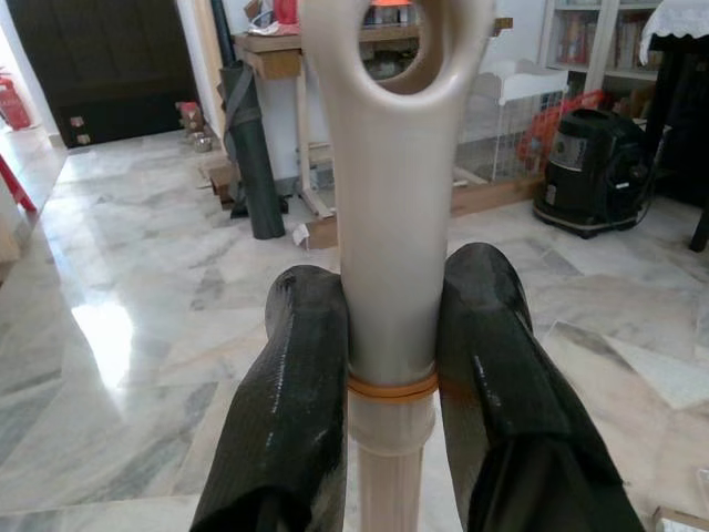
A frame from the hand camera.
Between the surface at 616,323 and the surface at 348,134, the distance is 141 centimetres.
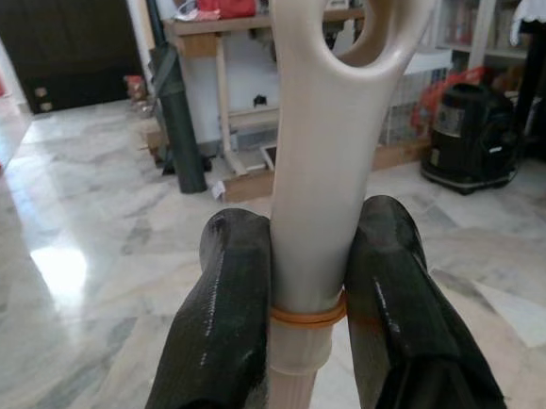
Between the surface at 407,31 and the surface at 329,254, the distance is 5 centimetres.
